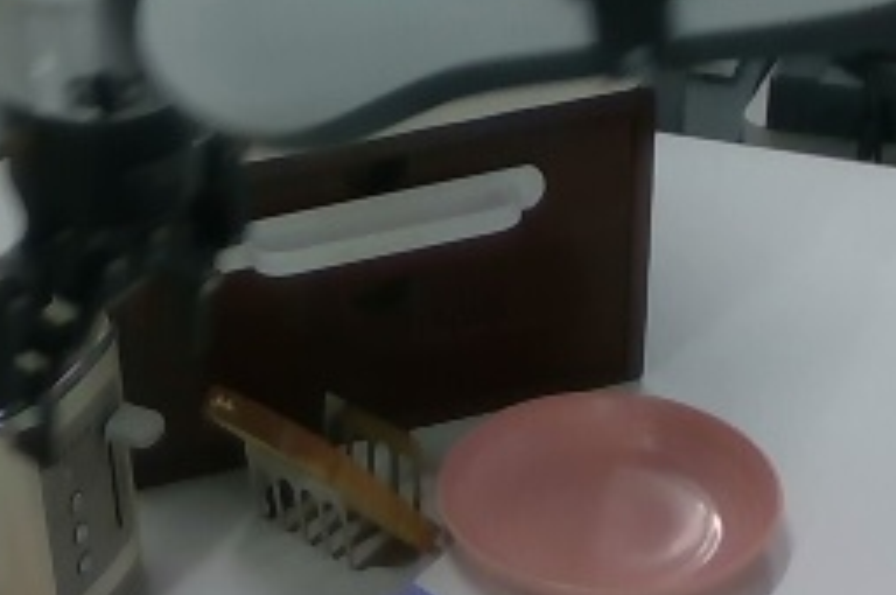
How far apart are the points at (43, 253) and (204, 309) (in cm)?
11.3
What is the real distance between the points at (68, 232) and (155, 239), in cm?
4.8
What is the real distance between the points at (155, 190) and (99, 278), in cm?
5.0
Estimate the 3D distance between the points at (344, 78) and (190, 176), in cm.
19.3
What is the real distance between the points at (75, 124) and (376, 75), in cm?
18.3
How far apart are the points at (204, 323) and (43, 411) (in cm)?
9.5
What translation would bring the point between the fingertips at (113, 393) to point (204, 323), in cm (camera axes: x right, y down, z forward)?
3.8, -2.9, 1.0
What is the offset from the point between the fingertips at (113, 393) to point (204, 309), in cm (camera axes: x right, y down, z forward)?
3.7, -3.5, 0.5
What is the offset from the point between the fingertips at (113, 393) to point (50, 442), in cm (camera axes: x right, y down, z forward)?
-2.3, 1.8, -4.3
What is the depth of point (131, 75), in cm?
72.2
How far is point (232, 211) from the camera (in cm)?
86.2
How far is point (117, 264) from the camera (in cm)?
79.8
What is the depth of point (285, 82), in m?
0.590
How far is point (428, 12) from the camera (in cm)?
57.5
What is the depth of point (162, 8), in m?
0.589
